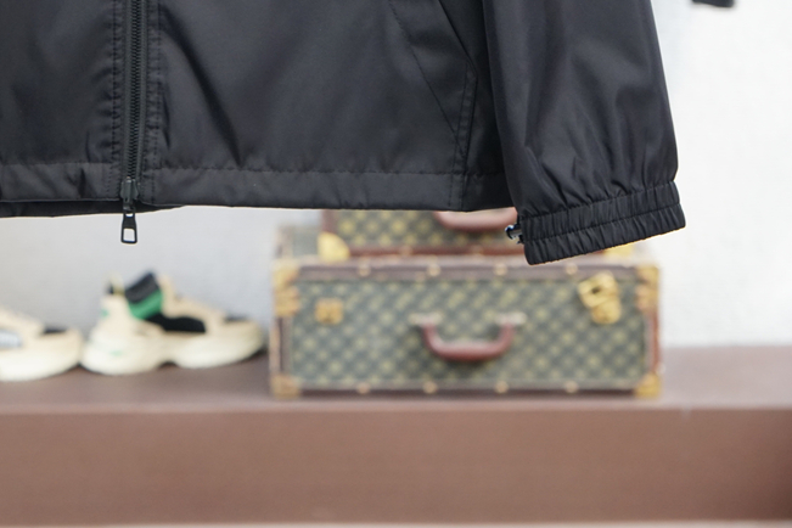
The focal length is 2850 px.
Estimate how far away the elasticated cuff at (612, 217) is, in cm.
209.0
